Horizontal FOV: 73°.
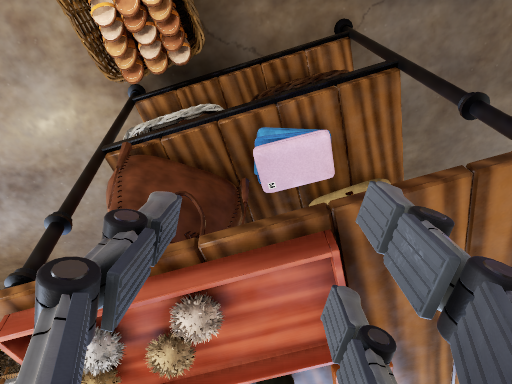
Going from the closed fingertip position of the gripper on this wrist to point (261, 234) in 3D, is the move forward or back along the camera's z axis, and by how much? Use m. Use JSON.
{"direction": "forward", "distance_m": 0.331}

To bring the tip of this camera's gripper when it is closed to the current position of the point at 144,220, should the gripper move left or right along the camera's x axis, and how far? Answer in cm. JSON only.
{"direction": "left", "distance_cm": 4.2}

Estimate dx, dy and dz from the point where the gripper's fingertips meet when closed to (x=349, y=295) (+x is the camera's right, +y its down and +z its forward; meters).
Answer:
(0.041, 0.022, 0.015)

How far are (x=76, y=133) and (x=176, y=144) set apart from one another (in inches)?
30.99

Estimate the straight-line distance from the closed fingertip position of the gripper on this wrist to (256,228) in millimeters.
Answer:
333

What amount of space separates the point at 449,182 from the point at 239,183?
0.669 meters

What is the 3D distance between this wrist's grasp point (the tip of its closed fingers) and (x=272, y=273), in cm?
37.5

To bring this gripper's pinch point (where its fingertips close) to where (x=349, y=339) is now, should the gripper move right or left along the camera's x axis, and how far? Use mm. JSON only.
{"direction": "right", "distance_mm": 36}

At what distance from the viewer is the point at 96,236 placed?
1824 millimetres

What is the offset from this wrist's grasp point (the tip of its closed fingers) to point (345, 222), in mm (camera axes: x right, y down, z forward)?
(120, 17, 333)

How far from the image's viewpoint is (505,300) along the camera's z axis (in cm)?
7.3

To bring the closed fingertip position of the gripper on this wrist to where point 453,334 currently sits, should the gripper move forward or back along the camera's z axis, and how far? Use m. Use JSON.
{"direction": "back", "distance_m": 0.060}

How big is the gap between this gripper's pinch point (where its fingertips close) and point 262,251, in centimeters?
34.1

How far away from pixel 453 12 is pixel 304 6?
0.592 meters

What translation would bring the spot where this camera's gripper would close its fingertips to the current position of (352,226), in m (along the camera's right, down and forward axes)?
(0.132, 0.023, 0.338)

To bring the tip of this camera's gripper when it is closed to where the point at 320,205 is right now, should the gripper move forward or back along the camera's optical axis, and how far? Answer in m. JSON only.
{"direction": "forward", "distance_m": 0.334}

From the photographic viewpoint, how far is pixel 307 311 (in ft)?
1.852

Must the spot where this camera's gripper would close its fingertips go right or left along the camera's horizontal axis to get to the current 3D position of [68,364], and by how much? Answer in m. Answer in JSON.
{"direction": "left", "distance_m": 0.038}

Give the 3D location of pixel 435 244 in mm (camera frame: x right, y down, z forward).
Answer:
(49, 14, 96)

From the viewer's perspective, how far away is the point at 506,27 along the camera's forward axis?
1.408 m
